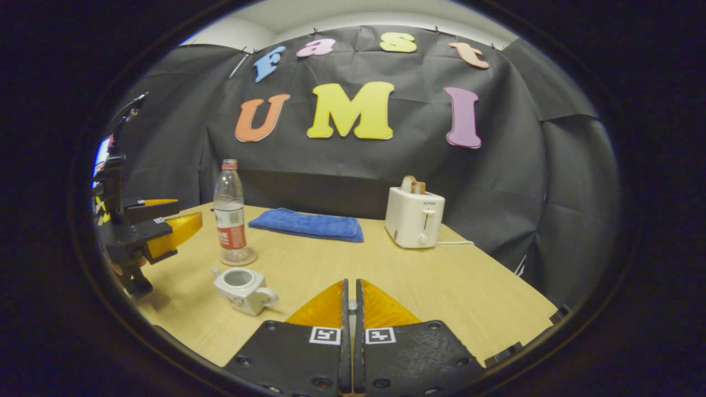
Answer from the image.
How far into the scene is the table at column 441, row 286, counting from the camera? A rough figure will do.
It's roughly 28 cm from the lens.

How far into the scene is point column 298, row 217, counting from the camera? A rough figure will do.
It's roughly 59 cm from the lens.

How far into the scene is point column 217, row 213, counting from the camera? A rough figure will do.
It's roughly 27 cm from the lens.

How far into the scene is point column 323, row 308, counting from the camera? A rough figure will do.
It's roughly 10 cm from the lens.

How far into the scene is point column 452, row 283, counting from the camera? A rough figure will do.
It's roughly 28 cm from the lens.

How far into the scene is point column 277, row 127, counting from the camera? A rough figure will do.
It's roughly 69 cm from the lens.

